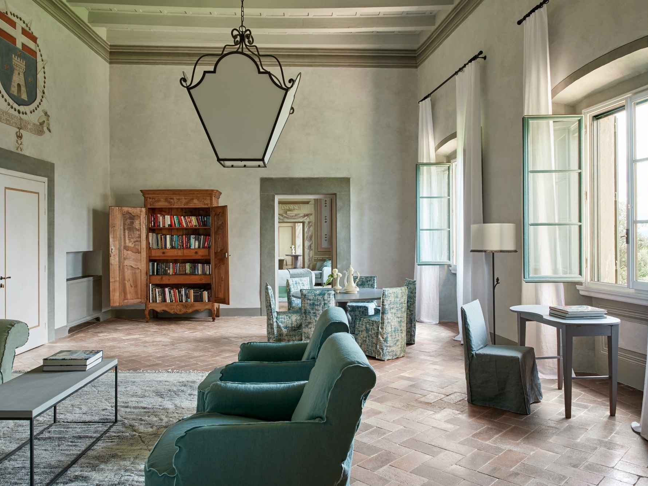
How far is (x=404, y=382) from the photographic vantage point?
4456 mm

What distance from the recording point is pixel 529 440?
309 centimetres

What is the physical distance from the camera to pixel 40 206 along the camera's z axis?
6.21 metres

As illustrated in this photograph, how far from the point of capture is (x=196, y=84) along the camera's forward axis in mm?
2143

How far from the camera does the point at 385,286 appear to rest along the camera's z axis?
8.62 m

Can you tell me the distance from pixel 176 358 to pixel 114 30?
20.2ft

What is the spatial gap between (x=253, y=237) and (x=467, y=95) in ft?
14.2

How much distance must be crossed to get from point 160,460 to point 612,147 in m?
4.74

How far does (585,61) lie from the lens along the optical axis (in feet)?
14.0

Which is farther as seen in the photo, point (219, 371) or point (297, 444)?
point (219, 371)

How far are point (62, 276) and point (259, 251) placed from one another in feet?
10.4

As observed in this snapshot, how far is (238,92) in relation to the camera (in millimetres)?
2149

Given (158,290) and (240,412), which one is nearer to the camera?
(240,412)

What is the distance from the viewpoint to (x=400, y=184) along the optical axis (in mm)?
8652

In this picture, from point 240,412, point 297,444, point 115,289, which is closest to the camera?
point 297,444

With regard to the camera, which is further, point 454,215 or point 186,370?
point 454,215

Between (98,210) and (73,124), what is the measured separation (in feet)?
5.01

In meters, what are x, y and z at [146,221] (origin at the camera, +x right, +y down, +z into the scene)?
(-3.00, -0.37, 7.96)

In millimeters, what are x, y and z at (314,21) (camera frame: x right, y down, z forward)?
(-162, -3627, 7725)

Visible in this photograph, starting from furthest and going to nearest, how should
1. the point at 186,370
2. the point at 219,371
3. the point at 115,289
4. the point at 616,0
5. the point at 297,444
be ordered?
the point at 115,289 → the point at 186,370 → the point at 616,0 → the point at 219,371 → the point at 297,444

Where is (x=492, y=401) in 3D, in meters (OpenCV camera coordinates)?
(1.32, 1.25, 3.73)

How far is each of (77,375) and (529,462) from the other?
2.84 meters

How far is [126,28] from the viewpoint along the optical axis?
7628 millimetres
